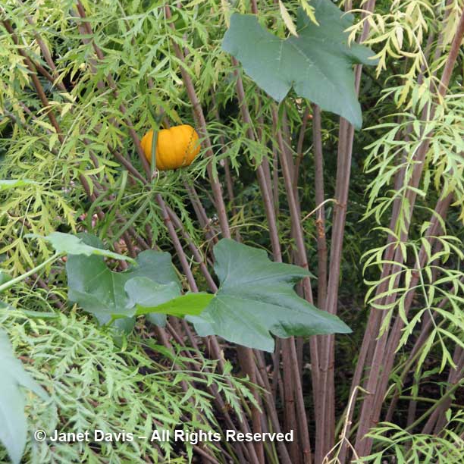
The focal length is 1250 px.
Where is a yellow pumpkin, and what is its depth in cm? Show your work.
Pixel: (173, 147)
Opposite edges: (143, 152), (198, 142)
Size in the image = sqrt((198 - 143)^2 + (152 - 142)^2) = 56 px
Physical size ≈ 7.5 cm
Distance from the camera = focal length * physical size / size in the image = 1250 * 7.5 / 56 = 167.4 cm
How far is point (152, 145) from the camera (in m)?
1.659
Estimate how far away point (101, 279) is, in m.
1.586
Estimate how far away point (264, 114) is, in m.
1.772
